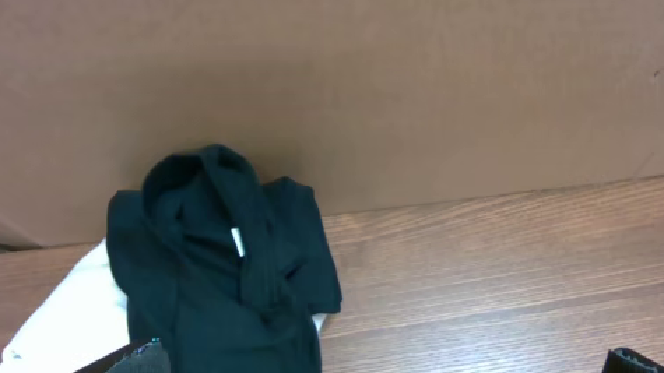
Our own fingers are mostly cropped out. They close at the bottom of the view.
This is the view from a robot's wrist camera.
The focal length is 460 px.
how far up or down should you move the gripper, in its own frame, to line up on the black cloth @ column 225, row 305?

18.1 cm down

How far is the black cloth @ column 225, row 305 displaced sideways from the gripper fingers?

14.0 cm to the left

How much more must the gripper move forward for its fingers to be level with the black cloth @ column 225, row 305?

Around 24.4 cm

